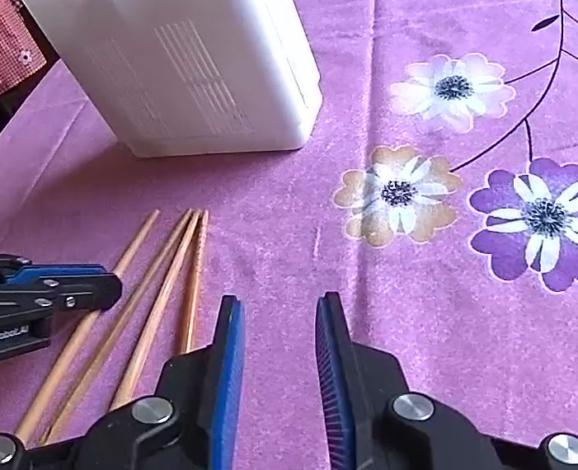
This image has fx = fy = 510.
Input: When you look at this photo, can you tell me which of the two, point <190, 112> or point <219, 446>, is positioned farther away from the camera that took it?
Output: point <190, 112>
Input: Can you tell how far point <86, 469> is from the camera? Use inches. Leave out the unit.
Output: 2.6
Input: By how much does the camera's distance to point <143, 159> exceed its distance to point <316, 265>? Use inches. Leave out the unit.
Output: 4.0
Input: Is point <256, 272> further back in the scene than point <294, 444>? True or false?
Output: True
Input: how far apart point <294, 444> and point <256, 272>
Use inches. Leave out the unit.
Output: 3.5
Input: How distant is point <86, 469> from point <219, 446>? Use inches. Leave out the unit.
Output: 0.9
